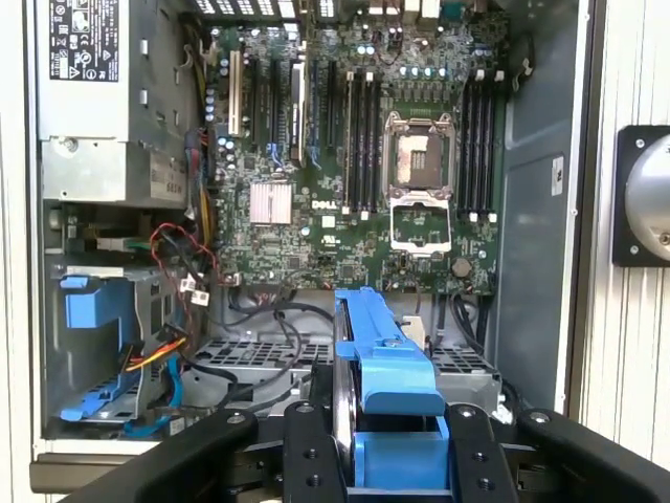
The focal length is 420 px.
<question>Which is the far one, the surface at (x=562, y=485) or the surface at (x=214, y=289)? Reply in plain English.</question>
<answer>The surface at (x=214, y=289) is the farther one.</answer>
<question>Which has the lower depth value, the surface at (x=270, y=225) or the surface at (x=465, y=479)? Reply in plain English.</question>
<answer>The closer one is the surface at (x=465, y=479).</answer>
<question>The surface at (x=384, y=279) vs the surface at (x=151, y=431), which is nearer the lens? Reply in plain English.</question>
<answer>The surface at (x=151, y=431) is closer.</answer>
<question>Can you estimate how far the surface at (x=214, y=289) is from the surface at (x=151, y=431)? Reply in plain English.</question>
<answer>Close to 170 millimetres.</answer>
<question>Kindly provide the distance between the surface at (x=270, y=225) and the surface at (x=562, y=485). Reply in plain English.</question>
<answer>Best guess: 383 millimetres.</answer>
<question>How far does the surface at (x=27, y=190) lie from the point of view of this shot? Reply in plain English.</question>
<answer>Its depth is about 304 millimetres.</answer>
